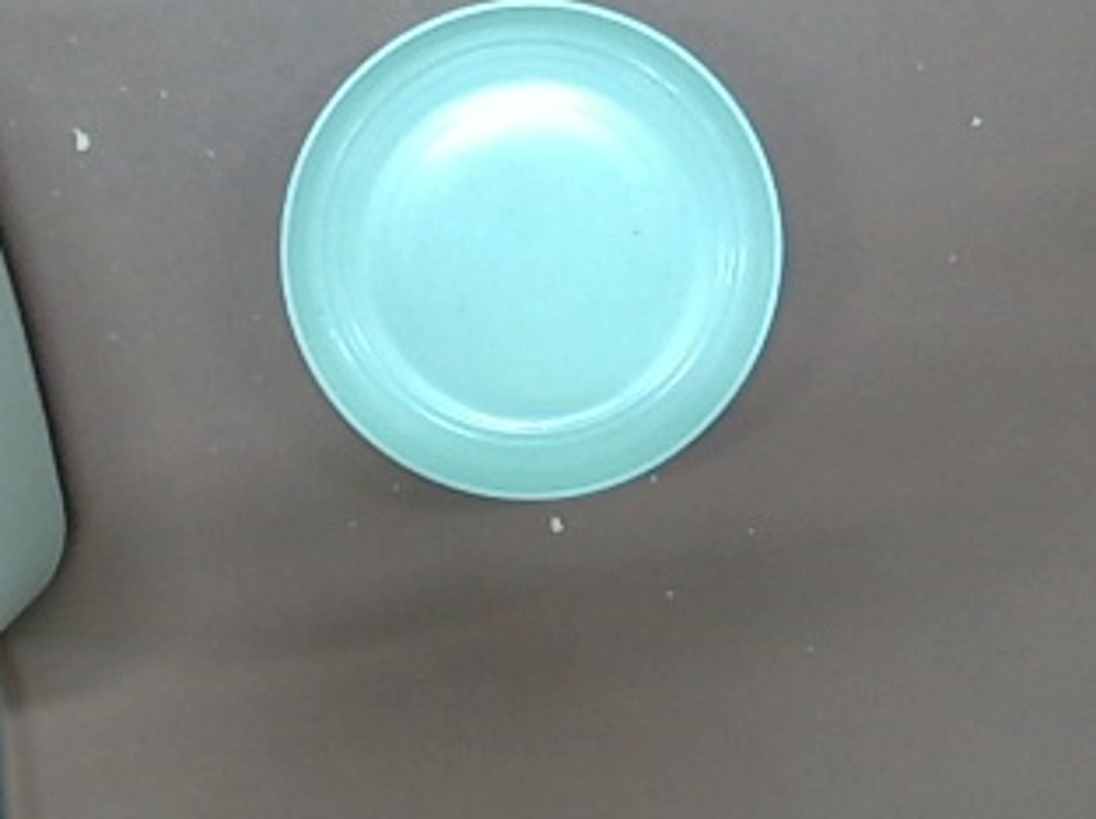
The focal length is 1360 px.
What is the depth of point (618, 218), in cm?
54.9
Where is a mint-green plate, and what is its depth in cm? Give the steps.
Position in the image: (533, 204)
Opposite edges: (281, 250), (779, 250)
Span in the image = 779 − 281 = 498 px
Physical span ≈ 19.7 cm
Distance from the camera = focal length × physical span / span in the image = 1360 × 19.7 / 498 = 53.8 cm
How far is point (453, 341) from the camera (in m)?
0.558
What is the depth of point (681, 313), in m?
0.553
